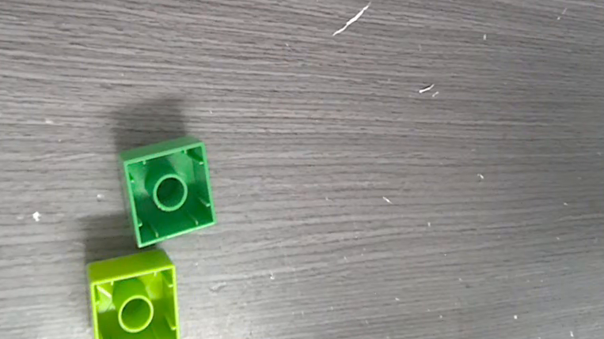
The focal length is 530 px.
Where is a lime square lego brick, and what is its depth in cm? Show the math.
Position in the image: (135, 305)
Opposite edges: (93, 312), (176, 303)
Apparent size = √((176 − 93)² + (312 − 303)²) = 83 px
Physical size ≈ 3.2 cm
Depth = focal length × physical size ÷ apparent size = 530 × 3.2 ÷ 83 = 20.4 cm
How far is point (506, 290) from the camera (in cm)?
29.8
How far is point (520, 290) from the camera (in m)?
0.302
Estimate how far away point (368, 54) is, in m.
0.256
